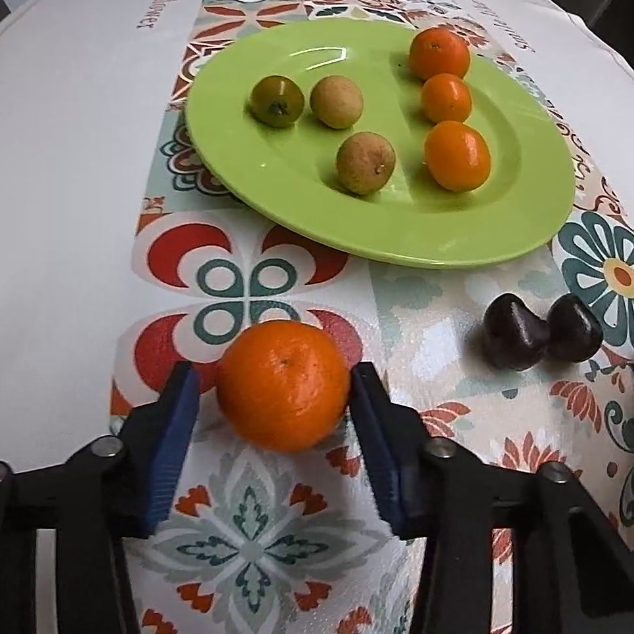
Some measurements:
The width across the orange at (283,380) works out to 4 centimeters.
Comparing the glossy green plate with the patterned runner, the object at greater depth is the glossy green plate.
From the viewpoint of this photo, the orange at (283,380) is 10 centimeters away.
